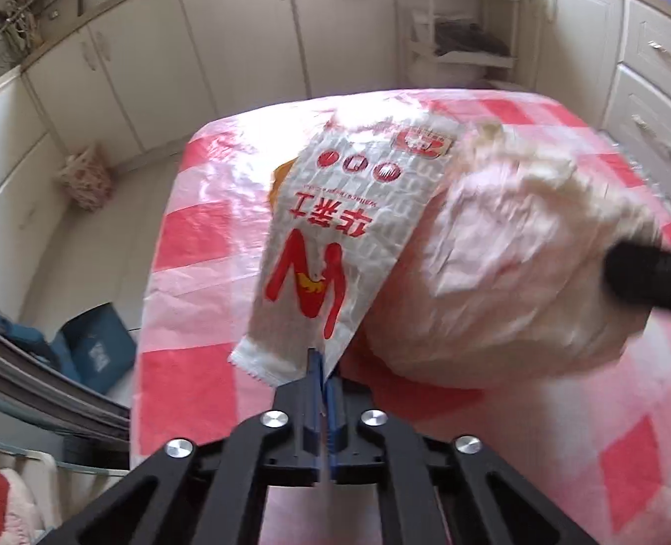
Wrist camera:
What's the z-distance of the printed wrapper near x=338, y=246 from the camera, in millimeters?
Answer: 111 mm
The surface at x=440, y=79 — depth, in millimeters?
Answer: 867 mm
I'm trying to figure out how much farther back the surface at x=124, y=207 is than the surface at x=398, y=405. Any idea, in millimeters?
Answer: 848 mm
Quick one: the surface at x=397, y=465 nearer the lens than the surface at x=201, y=58?
Answer: yes
Length of the straight line joining the printed wrapper near x=338, y=246 and the surface at x=397, y=465, in millimeters?
Answer: 76 mm
i need the depth for the surface at x=468, y=200
[millimeters]
Answer: 101 mm
